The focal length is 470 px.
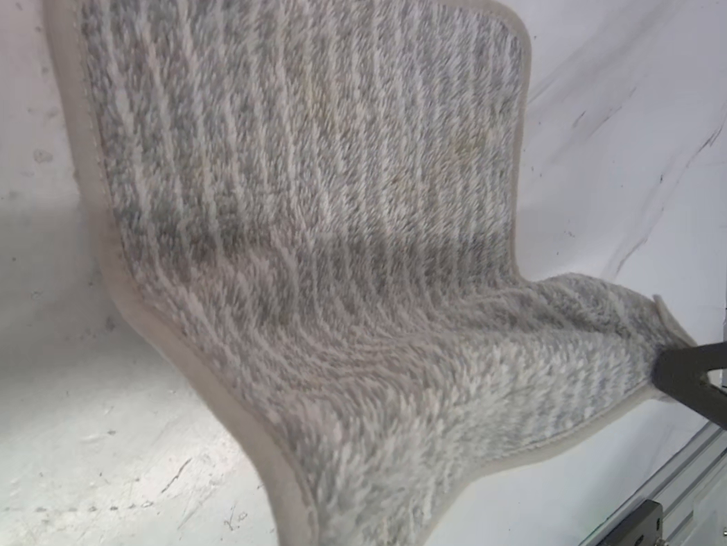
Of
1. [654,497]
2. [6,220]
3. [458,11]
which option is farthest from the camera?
[654,497]

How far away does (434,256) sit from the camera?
0.222m

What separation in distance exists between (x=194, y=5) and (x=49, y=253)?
0.083 m

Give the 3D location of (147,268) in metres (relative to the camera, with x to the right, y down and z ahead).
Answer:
(-0.067, -0.002, 0.137)

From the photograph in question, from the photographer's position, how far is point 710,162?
18.39 inches

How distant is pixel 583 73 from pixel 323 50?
19.5cm

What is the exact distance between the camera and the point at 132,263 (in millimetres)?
134

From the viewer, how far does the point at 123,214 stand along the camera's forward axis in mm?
131

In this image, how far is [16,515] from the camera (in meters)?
0.116

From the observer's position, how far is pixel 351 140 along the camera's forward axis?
188 mm

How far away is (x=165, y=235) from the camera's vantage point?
0.140 m

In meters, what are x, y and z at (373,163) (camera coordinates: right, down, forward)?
(0.002, -0.040, 0.197)

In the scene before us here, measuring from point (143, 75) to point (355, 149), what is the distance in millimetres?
84

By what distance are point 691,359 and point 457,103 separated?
0.451 feet

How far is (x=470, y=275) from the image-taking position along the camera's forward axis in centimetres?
23.9

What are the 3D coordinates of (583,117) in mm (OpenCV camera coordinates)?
(124, -84, 316)

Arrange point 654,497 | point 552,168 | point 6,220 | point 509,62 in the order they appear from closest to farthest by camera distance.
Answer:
point 6,220 < point 509,62 < point 552,168 < point 654,497

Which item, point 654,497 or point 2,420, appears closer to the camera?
point 2,420

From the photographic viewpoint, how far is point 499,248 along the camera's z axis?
0.262m

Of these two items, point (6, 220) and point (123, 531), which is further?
point (123, 531)

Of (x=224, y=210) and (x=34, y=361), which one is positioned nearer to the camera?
(x=34, y=361)

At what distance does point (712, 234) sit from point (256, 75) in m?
0.472
